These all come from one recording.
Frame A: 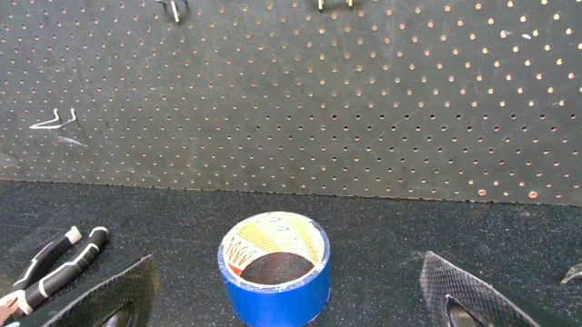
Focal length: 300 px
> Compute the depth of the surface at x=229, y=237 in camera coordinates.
0.25 meters.
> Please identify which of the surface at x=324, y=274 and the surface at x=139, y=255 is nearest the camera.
The surface at x=324, y=274.
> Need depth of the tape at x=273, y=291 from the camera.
0.21 meters.
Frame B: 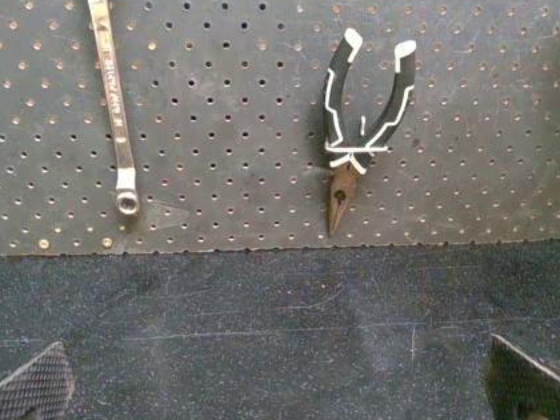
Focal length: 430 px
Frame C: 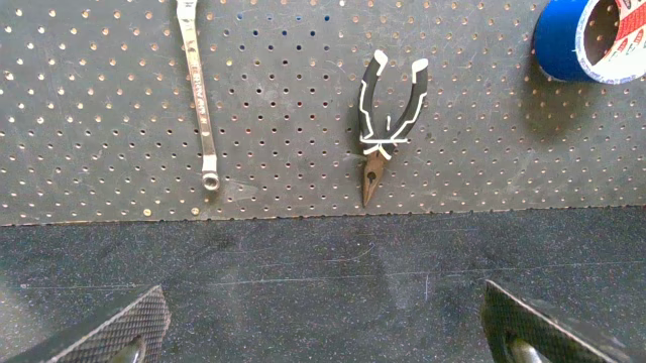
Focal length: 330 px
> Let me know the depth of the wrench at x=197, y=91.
0.30 meters.
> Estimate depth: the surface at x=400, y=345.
0.24 meters.
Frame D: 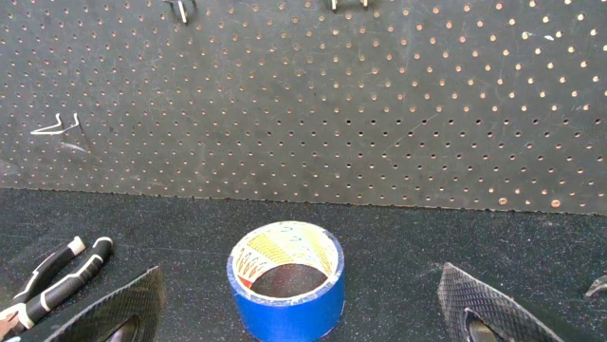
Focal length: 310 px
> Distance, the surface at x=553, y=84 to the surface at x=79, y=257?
0.50 meters.
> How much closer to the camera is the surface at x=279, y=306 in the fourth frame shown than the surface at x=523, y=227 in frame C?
0.16 meters.
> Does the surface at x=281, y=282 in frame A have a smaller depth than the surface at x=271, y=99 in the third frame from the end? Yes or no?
Yes.
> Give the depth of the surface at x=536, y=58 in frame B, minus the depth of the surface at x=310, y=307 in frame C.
0.06 meters.
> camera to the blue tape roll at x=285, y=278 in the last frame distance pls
0.29 meters.
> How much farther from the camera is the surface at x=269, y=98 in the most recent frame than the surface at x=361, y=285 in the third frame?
0.05 meters.
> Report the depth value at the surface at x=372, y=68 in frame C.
0.30 meters.
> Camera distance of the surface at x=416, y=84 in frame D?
0.30 meters.
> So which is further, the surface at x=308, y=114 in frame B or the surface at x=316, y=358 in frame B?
The surface at x=308, y=114 in frame B.
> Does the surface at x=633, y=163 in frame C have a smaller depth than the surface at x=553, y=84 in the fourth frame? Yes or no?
No.
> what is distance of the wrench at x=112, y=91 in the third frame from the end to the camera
0.30 meters.
